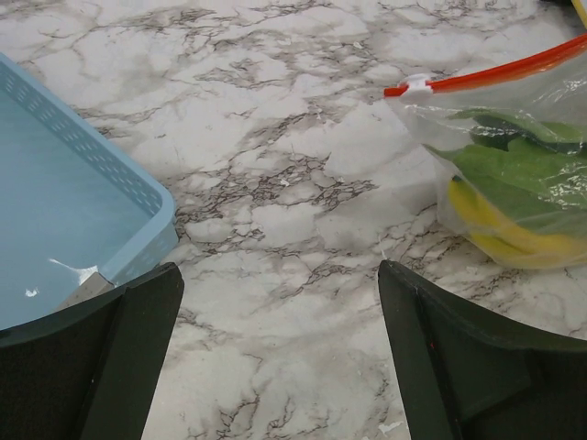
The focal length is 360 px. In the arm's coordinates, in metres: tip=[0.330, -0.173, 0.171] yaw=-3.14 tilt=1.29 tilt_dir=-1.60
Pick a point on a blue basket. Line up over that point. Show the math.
Blue basket: pixel (84, 211)
Going straight down, the gripper lands at: (264, 325)
Gap right in the picture ≈ -0.157 m
Gap up in the picture ≈ 0.092 m
Picture right, in the arm's axes = (cos(yaw), sin(yaw)) = (cos(-3.14), sin(-3.14)) = (-1.000, -0.002)
Picture up, in the arm's axes = (-sin(yaw), cos(yaw)) = (0.002, -1.000)
Move = gap right * picture right + gap up * picture up = -0.157 * (-1.000, -0.002) + 0.092 * (0.002, -1.000) = (0.157, -0.092) m
New position = tip + move = (0.330, -0.173) + (0.157, -0.092) = (0.487, -0.265) m
Length of the move = sqrt(0.157^2 + (-0.092)^2) = 0.182 m
Lined up before moving (within 0.02 m)? 0.182 >= 0.02, so no
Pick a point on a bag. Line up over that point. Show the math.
Bag: pixel (504, 127)
Going straight down, the gripper lands at: (264, 325)
Gap right in the picture ≈ 0.131 m
Gap up in the picture ≈ 0.091 m
Picture right, in the arm's axes = (cos(yaw), sin(yaw)) = (cos(-3.14), sin(-3.14)) = (-1.000, -0.002)
Picture up, in the arm's axes = (-sin(yaw), cos(yaw)) = (0.002, -1.000)
Move = gap right * picture right + gap up * picture up = 0.131 * (-1.000, -0.002) + 0.091 * (0.002, -1.000) = (-0.131, -0.091) m
New position = tip + move = (0.330, -0.173) + (-0.131, -0.091) = (0.199, -0.264) m
Length of the move = sqrt((-0.131)^2 + (-0.091)^2) = 0.160 m
Lined up before moving (within 0.02 m)? 0.160 >= 0.02, so no
